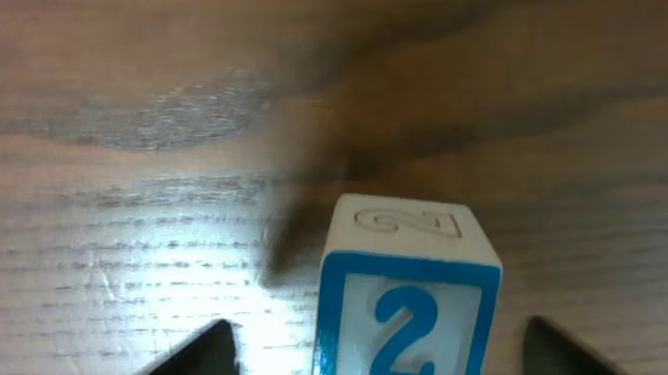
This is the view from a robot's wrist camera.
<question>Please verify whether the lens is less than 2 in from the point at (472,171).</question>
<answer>no</answer>
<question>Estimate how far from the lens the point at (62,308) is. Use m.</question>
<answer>0.118 m</answer>
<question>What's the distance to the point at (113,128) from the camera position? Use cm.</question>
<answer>10.4 cm</answer>
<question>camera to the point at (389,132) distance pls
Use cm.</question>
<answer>9.8 cm</answer>
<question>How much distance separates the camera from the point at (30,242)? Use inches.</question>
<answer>4.5 in</answer>
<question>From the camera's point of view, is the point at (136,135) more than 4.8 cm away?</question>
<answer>yes</answer>
